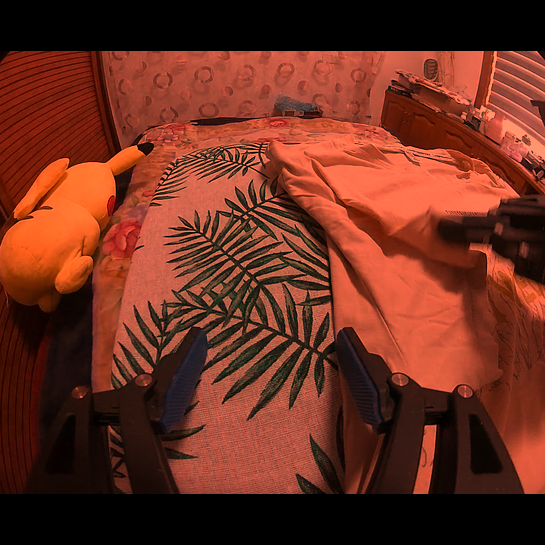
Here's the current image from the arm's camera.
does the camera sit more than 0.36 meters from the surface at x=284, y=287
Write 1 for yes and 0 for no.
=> 0
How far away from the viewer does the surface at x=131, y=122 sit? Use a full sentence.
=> The z-distance from the camera to the surface at x=131, y=122 is 1.415 meters.
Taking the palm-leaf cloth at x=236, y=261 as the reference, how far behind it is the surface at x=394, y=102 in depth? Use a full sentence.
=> Behind the palm-leaf cloth at x=236, y=261, at a greater camera distance, sits the surface at x=394, y=102, by 1.358 meters.
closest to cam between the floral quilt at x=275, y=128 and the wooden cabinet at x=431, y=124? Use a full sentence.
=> Weighing the floral quilt at x=275, y=128 against the wooden cabinet at x=431, y=124 for camera distance, the nearer is the floral quilt.
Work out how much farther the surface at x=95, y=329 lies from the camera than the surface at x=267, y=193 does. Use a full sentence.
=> Subtracting the depth of the surface at x=267, y=193 from that of the surface at x=95, y=329 gives 0.138 meters.
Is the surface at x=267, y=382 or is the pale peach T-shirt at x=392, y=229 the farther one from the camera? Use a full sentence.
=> Comparing how far the surface at x=267, y=382 and the pale peach T-shirt at x=392, y=229 are from the camera, the farther is the pale peach T-shirt at x=392, y=229.
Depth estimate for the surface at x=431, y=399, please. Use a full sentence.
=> From the look of it, the surface at x=431, y=399 is 0.064 meters from the camera.
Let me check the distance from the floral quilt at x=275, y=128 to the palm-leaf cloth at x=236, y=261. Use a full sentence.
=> Measured point to point, the floral quilt at x=275, y=128 and the palm-leaf cloth at x=236, y=261 are 1.149 meters apart.
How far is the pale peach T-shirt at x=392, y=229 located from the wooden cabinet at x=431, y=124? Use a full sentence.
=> The wooden cabinet at x=431, y=124 lies at a distance from the pale peach T-shirt at x=392, y=229 of about 1.857 meters.
